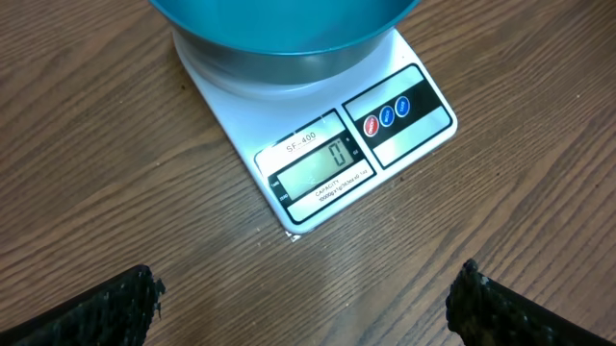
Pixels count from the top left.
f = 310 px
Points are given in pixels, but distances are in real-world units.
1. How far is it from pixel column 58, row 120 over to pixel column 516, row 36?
about 37.9cm
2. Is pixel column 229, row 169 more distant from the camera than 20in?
no
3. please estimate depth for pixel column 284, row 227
about 20.8cm
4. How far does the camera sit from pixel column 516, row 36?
about 27.1cm
